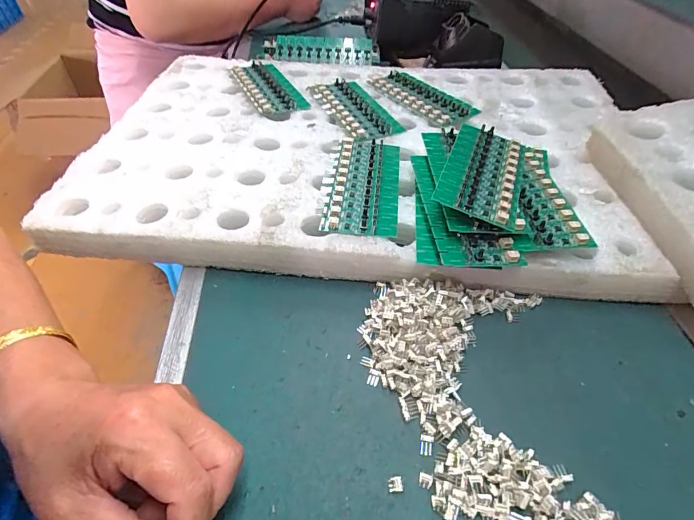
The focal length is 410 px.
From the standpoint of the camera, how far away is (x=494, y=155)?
0.368 m

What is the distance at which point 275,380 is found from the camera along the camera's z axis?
0.278 metres

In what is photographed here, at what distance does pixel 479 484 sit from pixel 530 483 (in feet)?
0.090

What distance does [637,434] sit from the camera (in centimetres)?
25.3

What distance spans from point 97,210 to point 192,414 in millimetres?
230

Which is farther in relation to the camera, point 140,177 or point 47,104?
point 47,104

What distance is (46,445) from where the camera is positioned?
0.191 meters

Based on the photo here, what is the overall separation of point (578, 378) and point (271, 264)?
23.9cm

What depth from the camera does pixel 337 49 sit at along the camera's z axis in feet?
2.035

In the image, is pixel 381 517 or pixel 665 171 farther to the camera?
pixel 665 171

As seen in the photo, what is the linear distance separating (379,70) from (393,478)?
511 millimetres

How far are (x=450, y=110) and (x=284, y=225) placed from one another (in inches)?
10.41

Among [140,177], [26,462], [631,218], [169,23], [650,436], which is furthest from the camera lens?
[169,23]

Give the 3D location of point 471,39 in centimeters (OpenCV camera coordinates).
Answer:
(18.2, -32.3, 61.2)

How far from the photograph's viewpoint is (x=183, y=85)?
1.726ft

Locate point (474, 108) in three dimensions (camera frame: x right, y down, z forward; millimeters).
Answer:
(148, -175, 483)

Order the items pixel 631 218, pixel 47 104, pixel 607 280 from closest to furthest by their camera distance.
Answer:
pixel 607 280 < pixel 631 218 < pixel 47 104

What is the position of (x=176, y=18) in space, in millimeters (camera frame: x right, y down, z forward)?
(-278, -394, 680)

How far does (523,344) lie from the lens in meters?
0.301

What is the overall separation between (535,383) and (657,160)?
0.217m

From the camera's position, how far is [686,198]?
0.312m

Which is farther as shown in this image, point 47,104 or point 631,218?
point 47,104

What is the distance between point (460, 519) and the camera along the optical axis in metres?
0.218
